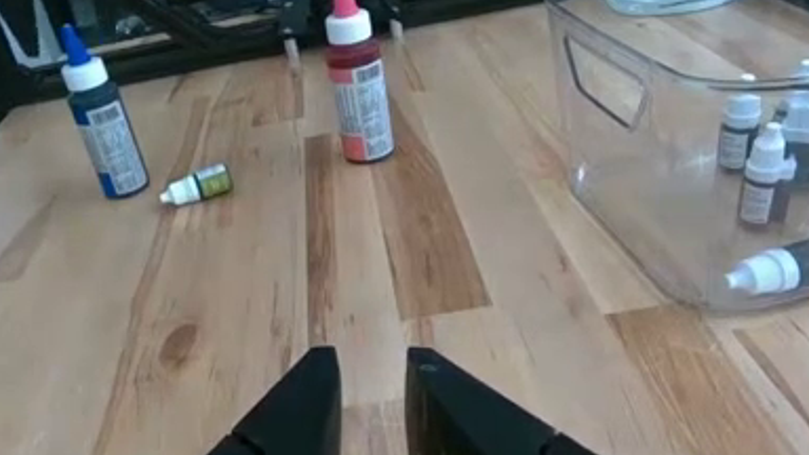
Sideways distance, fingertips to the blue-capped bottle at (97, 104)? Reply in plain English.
Roughly 15.1 centimeters left for the blue-capped bottle at (97, 104).
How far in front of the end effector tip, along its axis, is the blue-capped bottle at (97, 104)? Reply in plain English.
That'd be 36.9 centimeters.
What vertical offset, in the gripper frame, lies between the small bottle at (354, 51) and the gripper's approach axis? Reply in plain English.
A correction of 2.6 centimeters up.
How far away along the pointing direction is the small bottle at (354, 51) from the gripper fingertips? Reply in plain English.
Still 35.0 centimeters.
